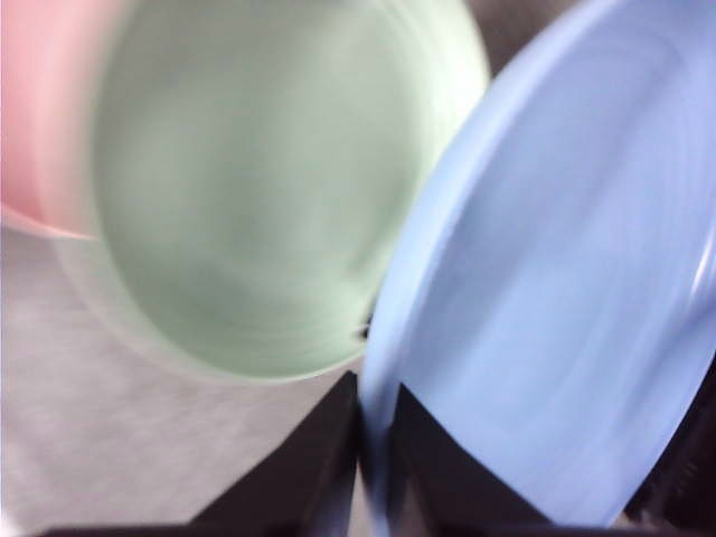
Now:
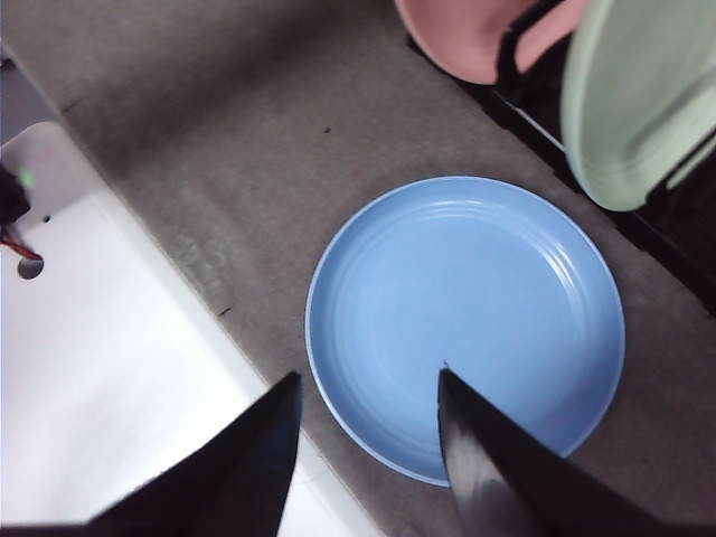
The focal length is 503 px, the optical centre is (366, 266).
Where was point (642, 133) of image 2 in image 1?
[365, 249]
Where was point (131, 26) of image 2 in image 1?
out of view
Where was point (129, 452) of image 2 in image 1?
out of view
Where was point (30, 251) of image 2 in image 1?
out of view
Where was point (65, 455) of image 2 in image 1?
out of view
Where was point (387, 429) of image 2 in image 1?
out of view
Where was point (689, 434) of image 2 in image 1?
out of view
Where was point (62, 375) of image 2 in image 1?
out of view
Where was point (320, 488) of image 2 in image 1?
out of view
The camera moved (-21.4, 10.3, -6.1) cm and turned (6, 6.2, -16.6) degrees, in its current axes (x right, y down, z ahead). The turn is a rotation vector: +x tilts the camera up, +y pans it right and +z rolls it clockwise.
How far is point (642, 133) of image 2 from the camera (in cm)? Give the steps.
In image 1: (365, 249)
Lens distortion: small
Without the rotation = (365, 249) rotated by (-6, -6.2, 16.6) degrees = (308, 294)
Parallax in x = 308 − 642 = -334 px
Pixels from centre = 308 − 366 = -58 px
Depth = (focal length × move right − pixels from centre × move ahead) ÷ parallax = (503 × (-21.4) − (-58) × (-6.1)) ÷ (-334) = (-10764.2 − 353.8) ÷ (-334) = -11118 ÷ (-334) = 33.3 cm
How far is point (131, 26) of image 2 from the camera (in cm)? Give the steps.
In image 1: out of view, so can't triangulate
Depth by eye ≈ 42.8 cm
